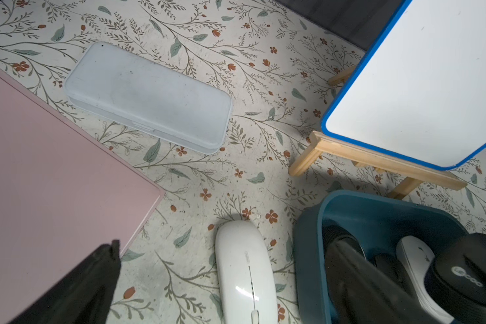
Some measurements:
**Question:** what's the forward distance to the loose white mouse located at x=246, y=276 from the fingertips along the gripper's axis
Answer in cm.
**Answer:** 7.6 cm

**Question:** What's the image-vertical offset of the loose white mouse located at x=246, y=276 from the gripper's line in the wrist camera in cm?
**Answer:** down 14.0 cm

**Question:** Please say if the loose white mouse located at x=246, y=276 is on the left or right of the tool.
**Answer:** right

